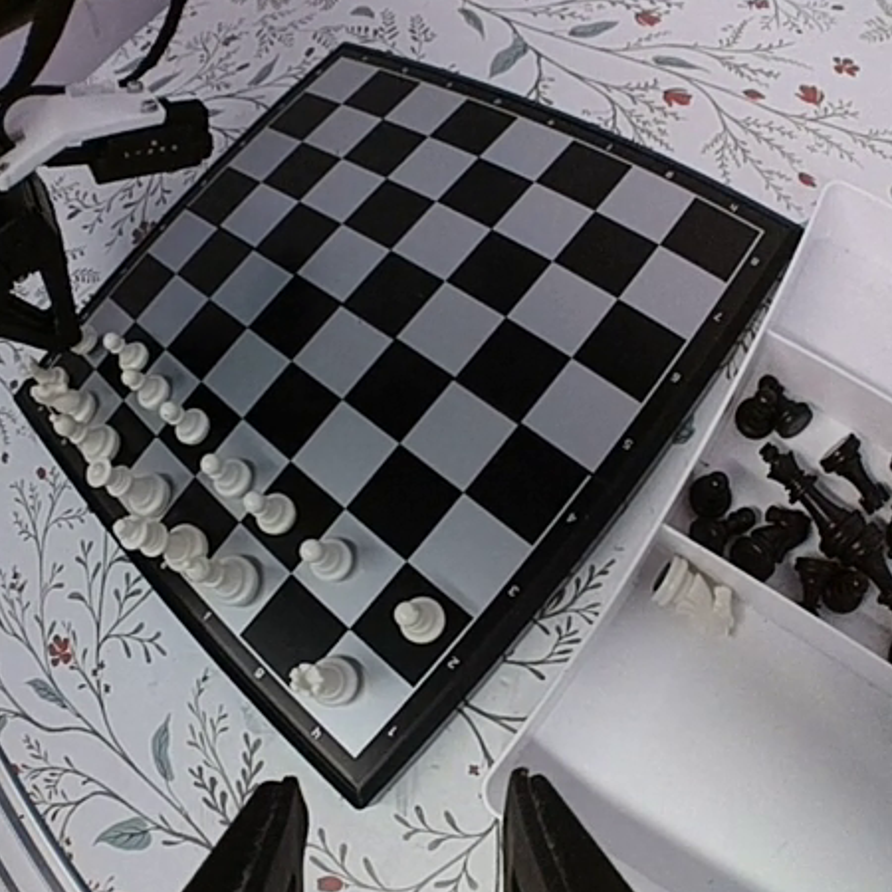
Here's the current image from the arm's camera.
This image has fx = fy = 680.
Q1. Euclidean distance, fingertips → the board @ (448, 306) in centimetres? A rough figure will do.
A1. 21

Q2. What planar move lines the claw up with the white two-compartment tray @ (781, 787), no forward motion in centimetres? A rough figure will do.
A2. 13 to the right and 9 down

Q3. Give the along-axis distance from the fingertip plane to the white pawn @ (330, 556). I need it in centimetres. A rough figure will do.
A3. 14

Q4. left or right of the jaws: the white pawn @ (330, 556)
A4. left

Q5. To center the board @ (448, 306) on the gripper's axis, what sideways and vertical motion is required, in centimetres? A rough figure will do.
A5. 2 to the right and 3 up

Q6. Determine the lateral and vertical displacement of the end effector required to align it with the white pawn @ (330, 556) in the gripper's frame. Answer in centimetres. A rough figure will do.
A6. 2 to the left and 4 down

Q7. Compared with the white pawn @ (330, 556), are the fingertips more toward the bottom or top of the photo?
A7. bottom

